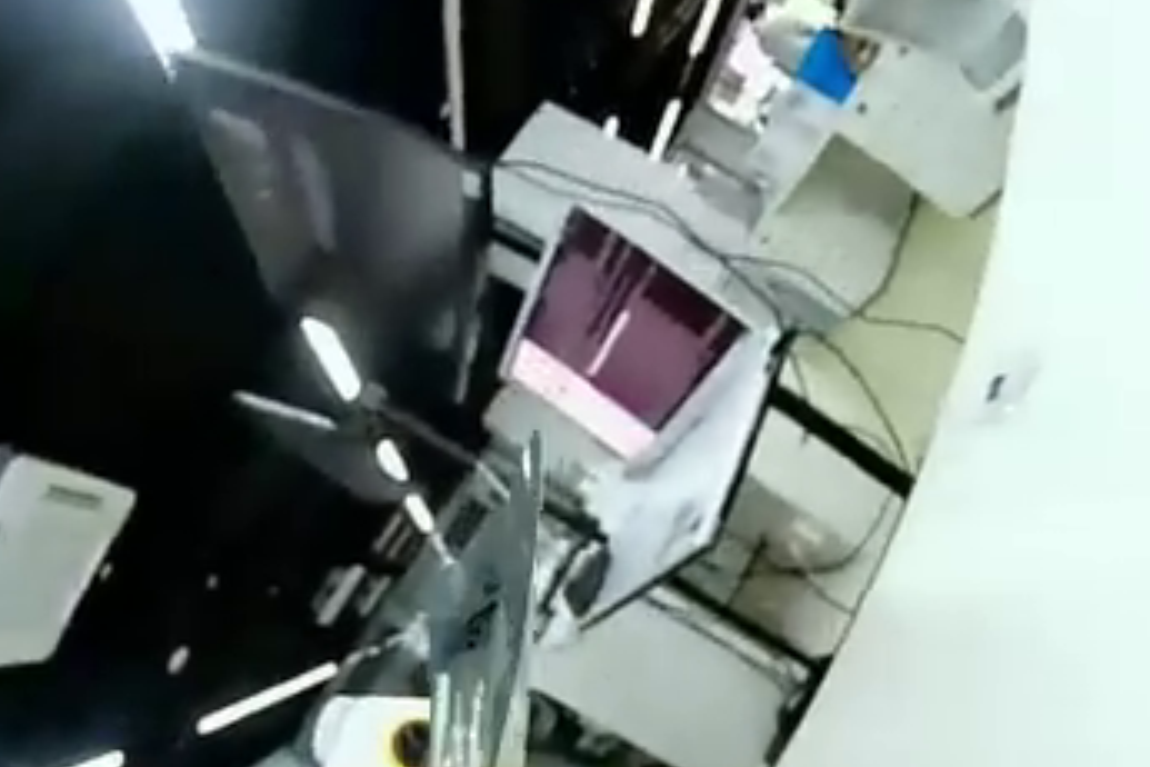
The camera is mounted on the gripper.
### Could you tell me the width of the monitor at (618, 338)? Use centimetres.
~21.6 centimetres

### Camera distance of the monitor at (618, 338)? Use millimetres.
~762 millimetres

